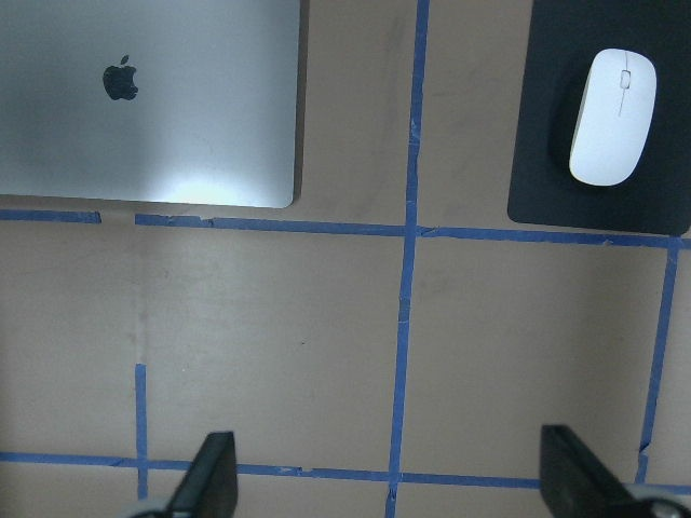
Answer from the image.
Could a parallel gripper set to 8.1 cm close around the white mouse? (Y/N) Y.
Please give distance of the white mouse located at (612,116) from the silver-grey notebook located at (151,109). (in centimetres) 38.9 cm.
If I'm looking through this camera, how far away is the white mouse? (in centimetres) 41.2 cm.
